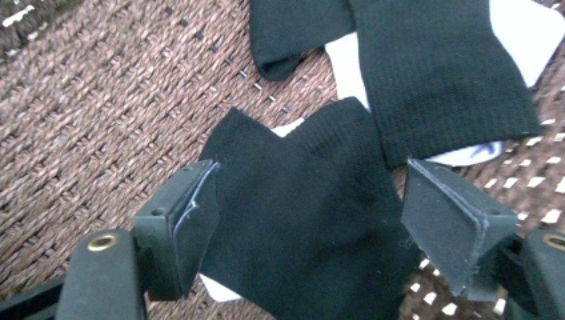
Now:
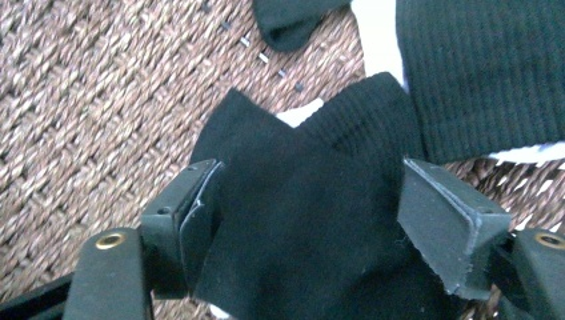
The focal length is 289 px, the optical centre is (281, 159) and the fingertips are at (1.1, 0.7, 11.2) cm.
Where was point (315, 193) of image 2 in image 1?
[297, 188]
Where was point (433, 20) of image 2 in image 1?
[385, 58]
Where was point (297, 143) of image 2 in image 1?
[283, 149]
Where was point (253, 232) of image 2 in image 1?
[247, 222]
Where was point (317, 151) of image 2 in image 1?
[299, 155]
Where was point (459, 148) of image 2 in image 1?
[408, 153]
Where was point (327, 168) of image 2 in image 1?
[306, 169]
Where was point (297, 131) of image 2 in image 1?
[283, 140]
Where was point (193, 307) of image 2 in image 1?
[193, 296]
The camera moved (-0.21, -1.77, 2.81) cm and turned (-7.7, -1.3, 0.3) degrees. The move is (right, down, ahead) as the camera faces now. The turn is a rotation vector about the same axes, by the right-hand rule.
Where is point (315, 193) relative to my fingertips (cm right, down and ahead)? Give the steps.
In image 1: (297, 188)
Lens distortion: small
Corrected for the turn = (297, 188) rotated by (7.7, 1.3, -0.3) degrees = (304, 149)
Parallax in y = 149 - 193 = -44 px
Pixels from centre = 149 - 159 = -10 px
Depth = (focal length × move down - pixels from centre × move ahead) / parallax = (289 × (-1.77) - (-10) × 2.81) / (-44) = (-511.53 - (-28.1)) / (-44) = -483.43 / (-44) = 11.0 cm
Right of the camera = (x - centre x) × depth / focal length = (315 - 281) × 11.0 / 289 = 1.3 cm
Down from the camera = (y - centre y) × depth / focal length = (193 - 159) × 11.0 / 289 = 1.3 cm
Offset = (right, down, depth) - fingertips = (1.3, 1.3, 11.0) - (1.1, 0.7, 11.2) = (0.2, 0.6, -0.2) cm
Between the fingers? yes
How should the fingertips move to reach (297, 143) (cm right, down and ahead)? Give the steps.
In image 1: (283, 149)
Lens distortion: small
Corrected for the turn = (283, 149) rotated by (7.7, 1.3, -0.3) degrees = (289, 110)
Parallax in y = 110 - 143 = -33 px
Pixels from centre = 110 - 159 = -49 px
Depth = (focal length × move down - pixels from centre × move ahead) / parallax = (289 × (-1.77) - (-49) × 2.81) / (-33) = (-511.53 - (-137.69)) / (-33) = -373.84 / (-33) = 11.3 cm
Right of the camera = (x - centre x) × depth / focal length = (297 - 281) × 11.3 / 289 = 0.6 cm
Down from the camera = (y - centre y) × depth / focal length = (143 - 159) × 11.3 / 289 = -0.6 cm
Offset = (right, down, depth) - fingertips = (0.6, -0.6, 11.3) - (1.1, 0.7, 11.2) = (-0.5, -1.3, 0.1) cm
Between the fingers? maybe
